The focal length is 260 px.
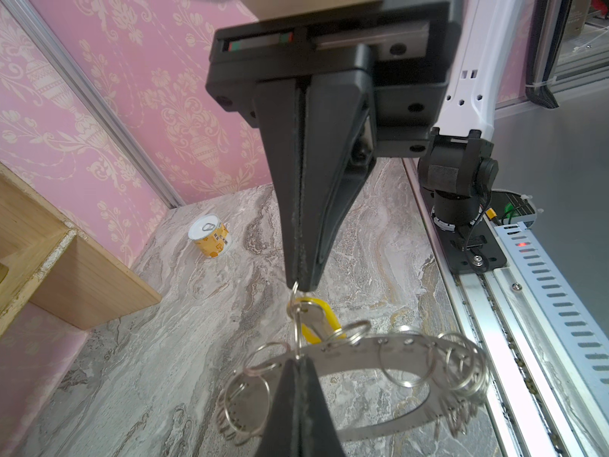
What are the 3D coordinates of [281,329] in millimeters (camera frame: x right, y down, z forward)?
(-37, 149, 409)

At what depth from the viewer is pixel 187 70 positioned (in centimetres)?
60.6

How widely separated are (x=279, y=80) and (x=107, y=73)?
77.4 cm

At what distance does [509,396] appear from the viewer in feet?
0.901

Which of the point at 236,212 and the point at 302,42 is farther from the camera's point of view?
the point at 236,212

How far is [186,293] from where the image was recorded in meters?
0.539

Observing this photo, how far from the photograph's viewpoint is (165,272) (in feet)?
2.000

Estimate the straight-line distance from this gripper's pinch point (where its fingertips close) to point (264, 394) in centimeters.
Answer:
2.7

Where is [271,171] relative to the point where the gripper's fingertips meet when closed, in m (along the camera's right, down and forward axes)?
(-0.011, -0.071, 0.010)

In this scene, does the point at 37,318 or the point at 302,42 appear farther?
the point at 37,318

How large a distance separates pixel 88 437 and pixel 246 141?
64.9 cm

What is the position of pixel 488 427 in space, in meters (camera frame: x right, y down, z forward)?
(0.184, 0.186, 0.264)

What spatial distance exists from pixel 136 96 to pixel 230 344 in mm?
638

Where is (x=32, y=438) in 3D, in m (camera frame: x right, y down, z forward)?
(-0.459, 0.331, 0.429)

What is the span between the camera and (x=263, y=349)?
0.393m

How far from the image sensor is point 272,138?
103 millimetres

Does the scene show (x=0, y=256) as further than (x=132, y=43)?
No

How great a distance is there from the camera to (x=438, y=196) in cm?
39.5

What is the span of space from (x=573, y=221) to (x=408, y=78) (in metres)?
0.432

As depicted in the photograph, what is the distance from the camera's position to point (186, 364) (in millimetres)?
425

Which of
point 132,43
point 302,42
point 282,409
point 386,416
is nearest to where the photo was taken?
point 282,409

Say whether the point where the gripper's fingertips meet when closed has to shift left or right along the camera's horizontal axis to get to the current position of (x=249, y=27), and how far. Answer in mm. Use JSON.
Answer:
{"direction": "left", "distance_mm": 20}

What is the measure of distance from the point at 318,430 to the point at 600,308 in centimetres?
40.5

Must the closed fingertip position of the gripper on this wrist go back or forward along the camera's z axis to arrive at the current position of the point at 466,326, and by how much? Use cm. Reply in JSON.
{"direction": "forward", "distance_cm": 23.4}

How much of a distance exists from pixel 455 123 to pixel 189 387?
1.688 feet

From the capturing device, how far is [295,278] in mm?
109

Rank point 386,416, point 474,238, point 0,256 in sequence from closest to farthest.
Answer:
point 386,416 → point 474,238 → point 0,256
